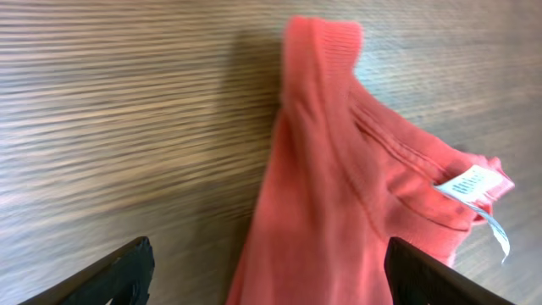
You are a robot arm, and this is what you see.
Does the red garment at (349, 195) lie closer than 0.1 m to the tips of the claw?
yes

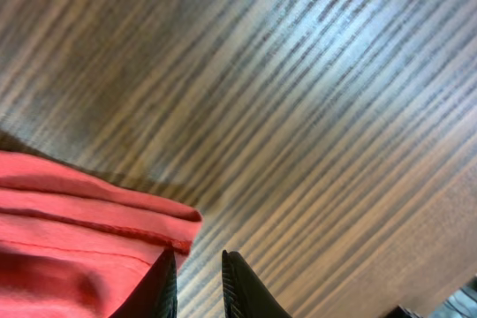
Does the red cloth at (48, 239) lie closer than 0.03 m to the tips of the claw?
no

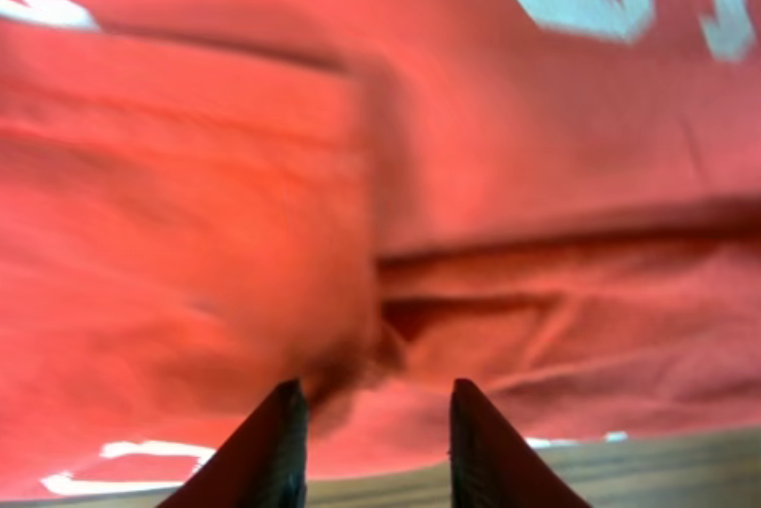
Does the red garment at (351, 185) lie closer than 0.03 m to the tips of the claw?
no

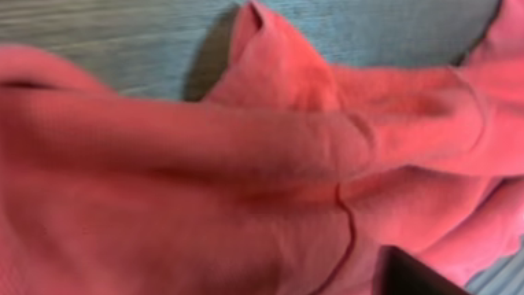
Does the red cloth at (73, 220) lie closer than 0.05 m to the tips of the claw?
yes

